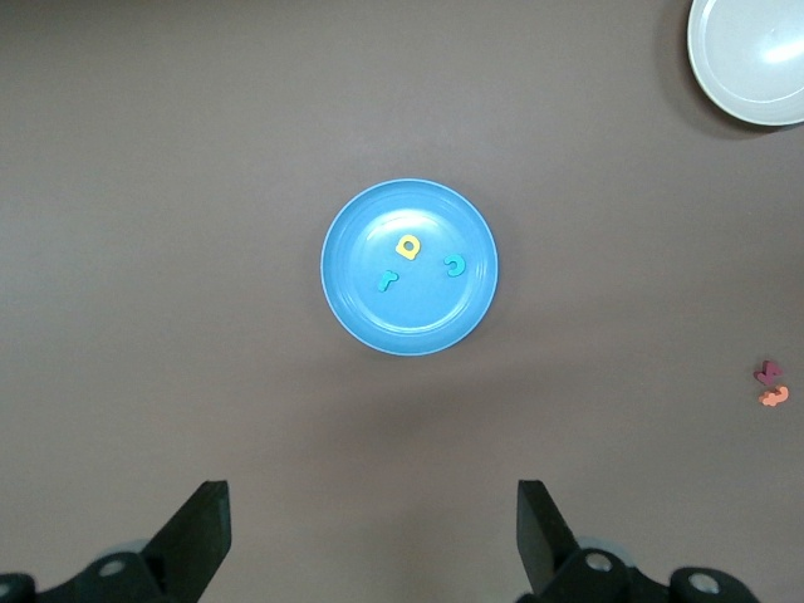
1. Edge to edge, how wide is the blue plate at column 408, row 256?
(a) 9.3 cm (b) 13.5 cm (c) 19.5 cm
c
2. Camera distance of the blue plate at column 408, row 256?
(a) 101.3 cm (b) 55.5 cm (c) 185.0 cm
b
